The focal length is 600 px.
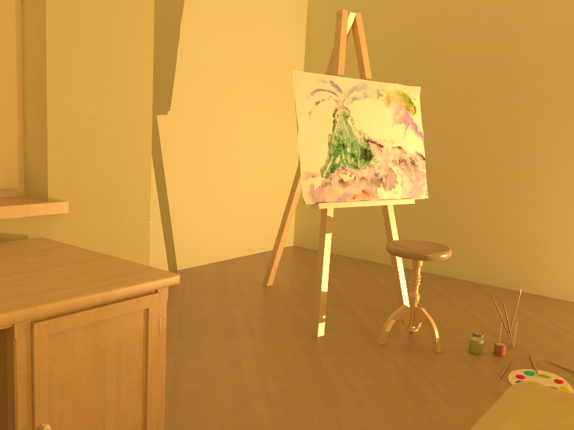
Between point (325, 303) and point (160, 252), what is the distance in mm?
1596

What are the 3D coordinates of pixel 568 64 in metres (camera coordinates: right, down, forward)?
(1.99, -1.06, 4.23)

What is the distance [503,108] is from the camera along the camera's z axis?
4.53m

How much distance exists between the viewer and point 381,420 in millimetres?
2397

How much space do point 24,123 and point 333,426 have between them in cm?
161

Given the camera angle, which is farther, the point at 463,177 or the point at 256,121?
the point at 256,121

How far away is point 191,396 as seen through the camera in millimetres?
2518

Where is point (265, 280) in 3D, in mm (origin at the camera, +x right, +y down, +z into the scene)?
(-156, 473, 4315)

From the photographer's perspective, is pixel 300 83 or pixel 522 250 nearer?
pixel 300 83

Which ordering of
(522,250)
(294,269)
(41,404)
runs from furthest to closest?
(294,269) → (522,250) → (41,404)

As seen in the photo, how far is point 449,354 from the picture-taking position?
3.16 meters

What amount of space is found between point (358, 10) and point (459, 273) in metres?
2.39

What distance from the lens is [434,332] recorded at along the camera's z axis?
10.4ft

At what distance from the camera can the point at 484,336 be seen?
348 cm

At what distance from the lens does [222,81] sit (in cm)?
474

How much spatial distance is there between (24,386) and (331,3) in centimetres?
467

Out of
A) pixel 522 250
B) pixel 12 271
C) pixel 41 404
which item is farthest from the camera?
pixel 522 250

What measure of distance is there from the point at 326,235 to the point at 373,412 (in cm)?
116

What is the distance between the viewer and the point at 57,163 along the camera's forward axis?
6.97 feet

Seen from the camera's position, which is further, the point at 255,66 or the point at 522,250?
the point at 255,66

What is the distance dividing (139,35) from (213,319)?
177cm

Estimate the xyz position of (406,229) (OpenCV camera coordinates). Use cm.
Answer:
(102, 12, 508)

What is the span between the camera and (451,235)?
4.85 metres
